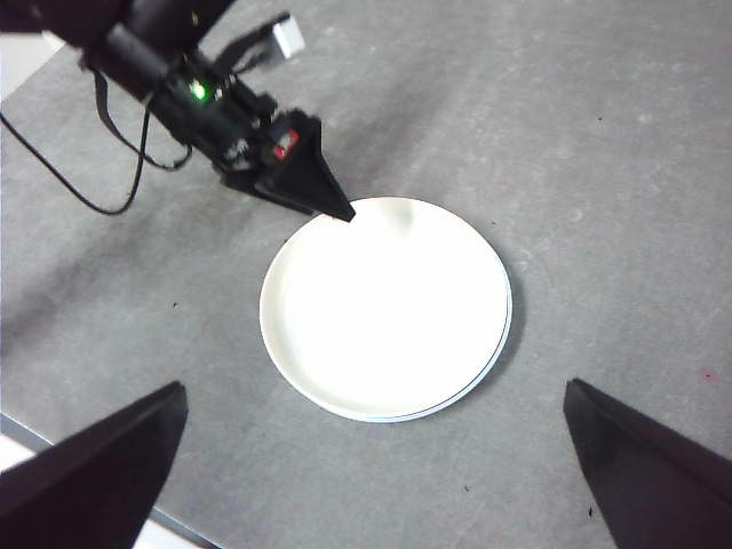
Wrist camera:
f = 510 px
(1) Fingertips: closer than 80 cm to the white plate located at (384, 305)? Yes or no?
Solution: yes
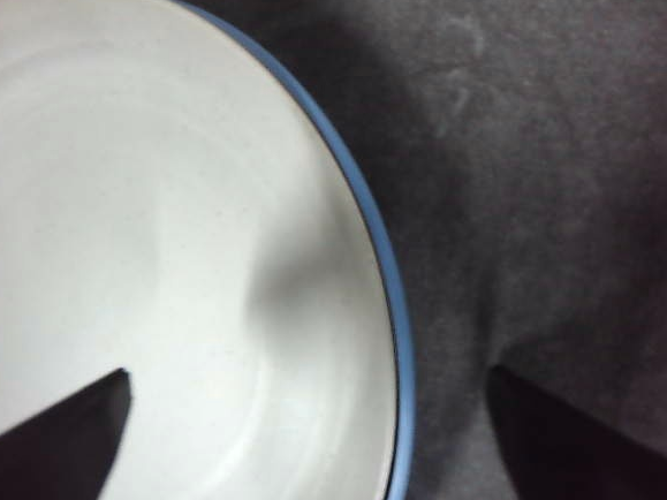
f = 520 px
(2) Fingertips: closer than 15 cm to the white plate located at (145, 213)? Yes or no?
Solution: yes
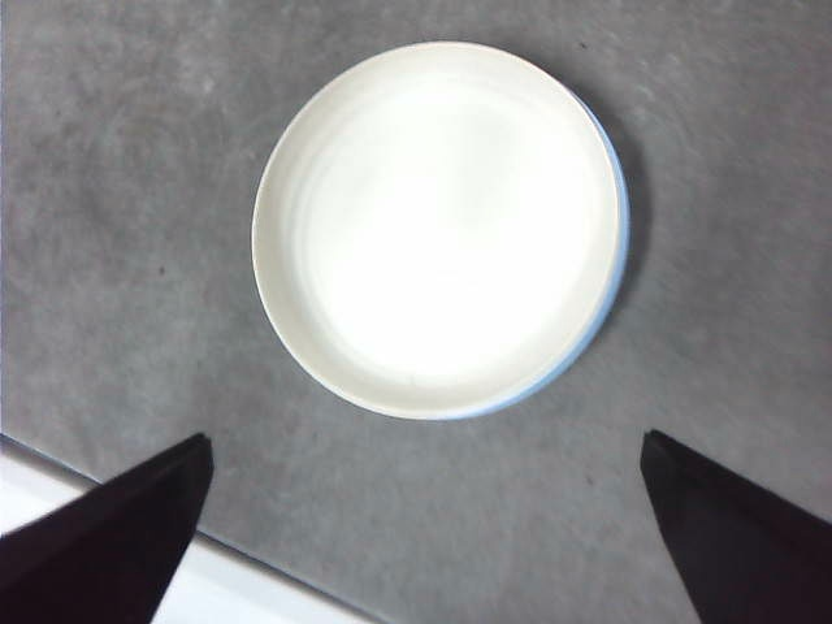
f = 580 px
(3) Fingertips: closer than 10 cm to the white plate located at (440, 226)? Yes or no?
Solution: no
